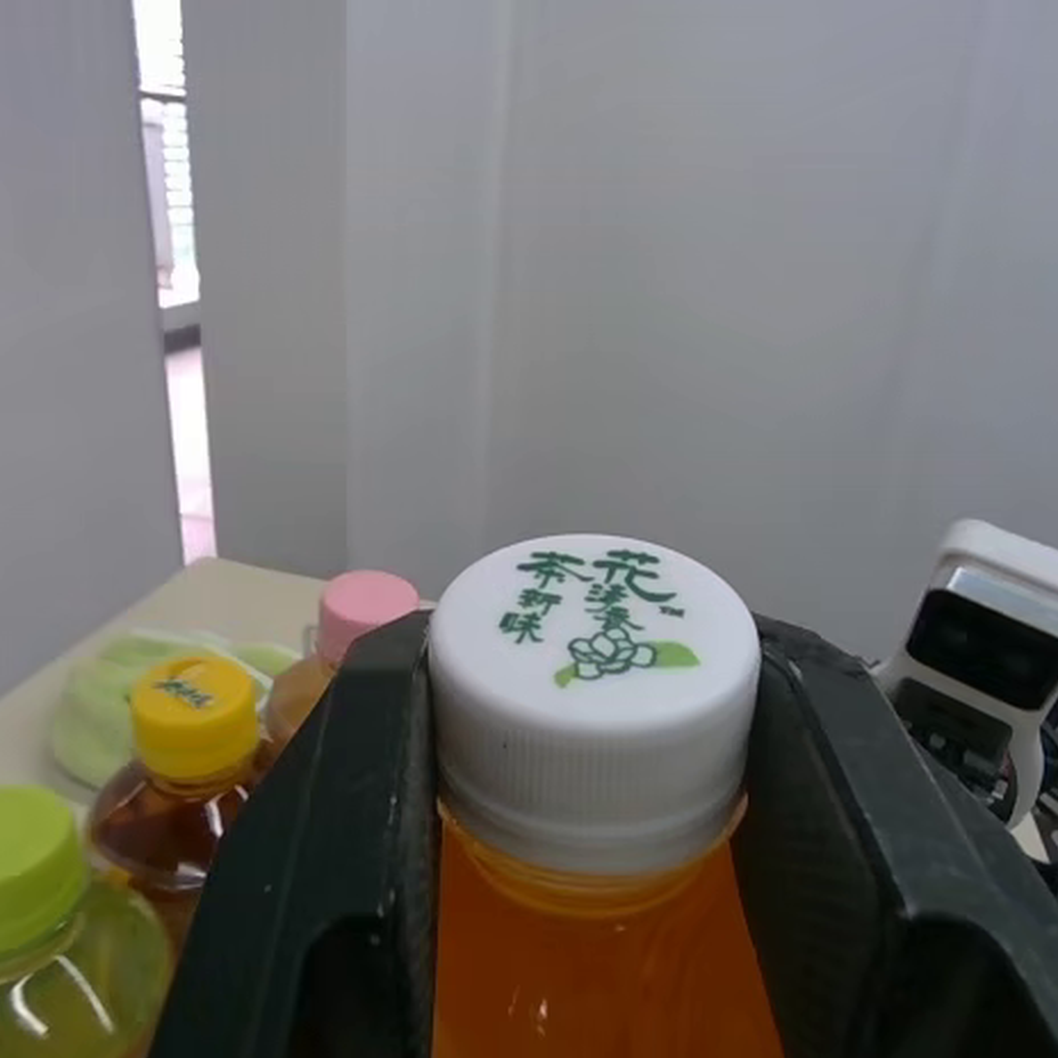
Q: is the cap at <596, 662> thinner than 1.4 cm across
A: No
Q: Any idea how far the pink-capped bottle at <384, 591> is from the cap at <596, 662>? Roughly is fine.
A: approx 19 cm
